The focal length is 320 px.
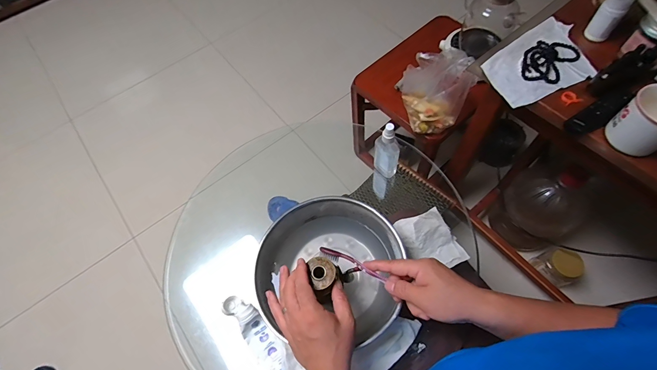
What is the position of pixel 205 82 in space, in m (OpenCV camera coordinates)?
(-0.707, -0.587, 1.909)

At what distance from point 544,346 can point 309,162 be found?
46.81 inches

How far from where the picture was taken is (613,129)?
1.827 ft

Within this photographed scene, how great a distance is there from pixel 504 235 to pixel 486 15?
0.72m

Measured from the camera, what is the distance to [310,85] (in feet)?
5.88

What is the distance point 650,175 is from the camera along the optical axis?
0.52m

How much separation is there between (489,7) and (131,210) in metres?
1.53

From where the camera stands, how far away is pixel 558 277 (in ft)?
3.31

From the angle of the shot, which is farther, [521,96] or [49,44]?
[49,44]

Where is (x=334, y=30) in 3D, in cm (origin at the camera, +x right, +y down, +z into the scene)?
(4.6, -109.7, 231.5)

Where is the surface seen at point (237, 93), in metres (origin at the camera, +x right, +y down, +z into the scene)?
(-0.480, -0.483, 1.749)

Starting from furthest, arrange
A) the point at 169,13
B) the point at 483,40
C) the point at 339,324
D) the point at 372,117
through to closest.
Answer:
1. the point at 169,13
2. the point at 372,117
3. the point at 483,40
4. the point at 339,324

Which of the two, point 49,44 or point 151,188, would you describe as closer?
point 151,188

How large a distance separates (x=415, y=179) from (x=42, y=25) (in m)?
2.29

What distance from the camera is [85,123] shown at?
1661 mm

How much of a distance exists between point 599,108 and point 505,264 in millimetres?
712

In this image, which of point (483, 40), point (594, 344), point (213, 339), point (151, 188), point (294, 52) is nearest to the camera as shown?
point (594, 344)

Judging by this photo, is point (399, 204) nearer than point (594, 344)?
No

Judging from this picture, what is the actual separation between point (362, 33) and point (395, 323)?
6.695ft

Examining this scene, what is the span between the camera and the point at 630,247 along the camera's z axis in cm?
86.1

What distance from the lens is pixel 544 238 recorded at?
98.8 centimetres

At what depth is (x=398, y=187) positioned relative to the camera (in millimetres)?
1068

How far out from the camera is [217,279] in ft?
4.65
